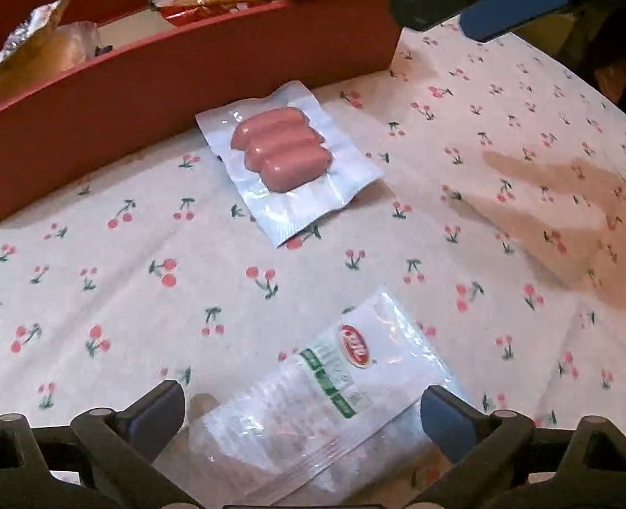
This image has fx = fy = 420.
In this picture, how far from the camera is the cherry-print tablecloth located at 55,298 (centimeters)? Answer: Approximately 17.7cm.
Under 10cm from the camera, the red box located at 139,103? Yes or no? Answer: No.
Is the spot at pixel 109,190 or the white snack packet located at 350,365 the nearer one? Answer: The white snack packet located at 350,365.
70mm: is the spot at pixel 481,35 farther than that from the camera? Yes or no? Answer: Yes.
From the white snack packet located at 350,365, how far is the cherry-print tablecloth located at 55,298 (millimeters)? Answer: Approximately 147mm.
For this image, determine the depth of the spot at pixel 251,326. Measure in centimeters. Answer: Approximately 18.2cm.
